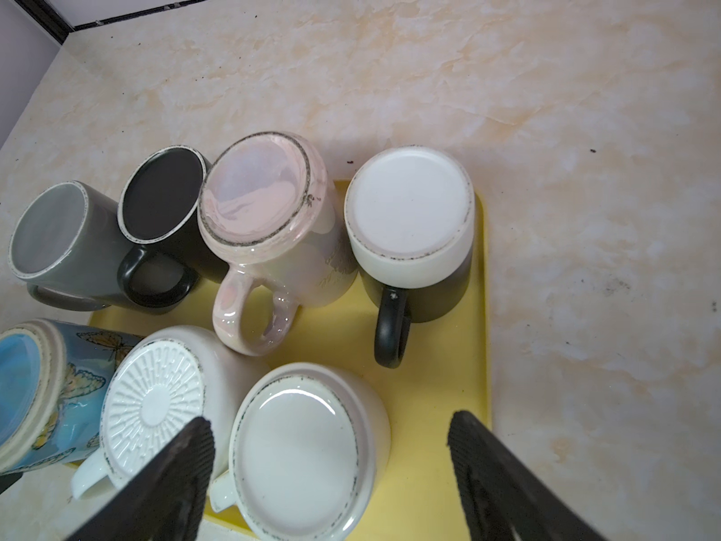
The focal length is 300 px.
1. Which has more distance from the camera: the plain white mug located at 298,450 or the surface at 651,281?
The surface at 651,281 is the more distant one.
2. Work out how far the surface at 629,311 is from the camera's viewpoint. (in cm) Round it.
The depth is 23 centimeters.
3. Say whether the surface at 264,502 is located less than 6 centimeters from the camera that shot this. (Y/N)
N.
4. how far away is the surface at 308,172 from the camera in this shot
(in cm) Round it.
16 centimeters, roughly.
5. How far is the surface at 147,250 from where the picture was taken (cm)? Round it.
Roughly 21 centimeters from the viewpoint.
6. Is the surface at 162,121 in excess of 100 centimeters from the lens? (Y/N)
N.
